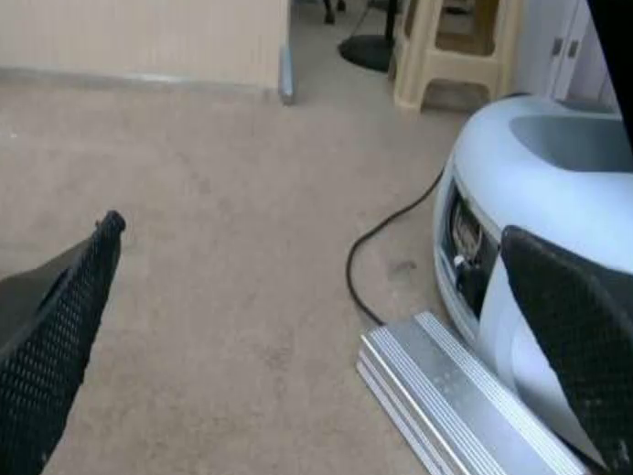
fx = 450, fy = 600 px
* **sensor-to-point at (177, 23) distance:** 138 cm
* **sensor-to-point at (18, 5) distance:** 130 cm
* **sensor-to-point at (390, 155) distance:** 119 cm
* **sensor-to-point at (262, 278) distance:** 75 cm
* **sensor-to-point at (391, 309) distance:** 72 cm
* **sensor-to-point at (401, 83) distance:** 149 cm
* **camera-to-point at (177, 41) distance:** 140 cm
